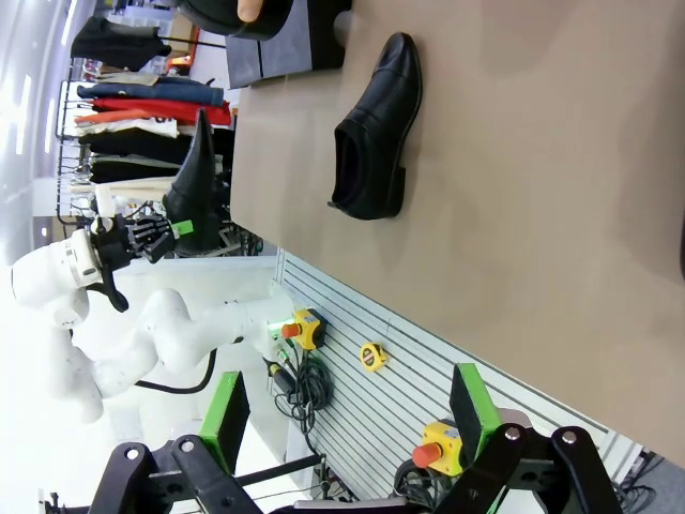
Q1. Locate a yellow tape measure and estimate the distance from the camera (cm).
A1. <371, 357>, 80.2 cm

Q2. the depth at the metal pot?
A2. not in this picture

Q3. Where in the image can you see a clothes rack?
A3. <140, 119>

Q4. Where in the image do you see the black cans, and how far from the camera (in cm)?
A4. no black cans in this image

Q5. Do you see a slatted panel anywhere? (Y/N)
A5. Y

